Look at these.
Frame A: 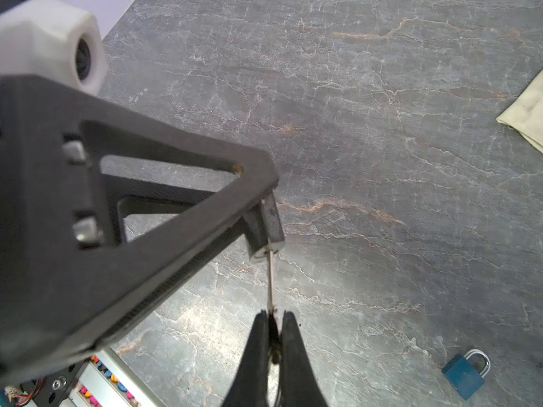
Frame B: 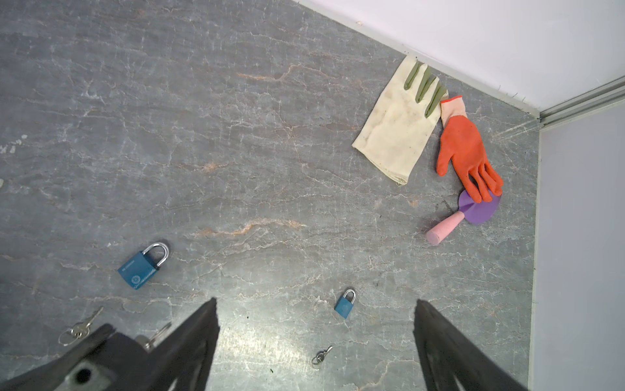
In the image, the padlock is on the left.
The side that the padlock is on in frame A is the right.
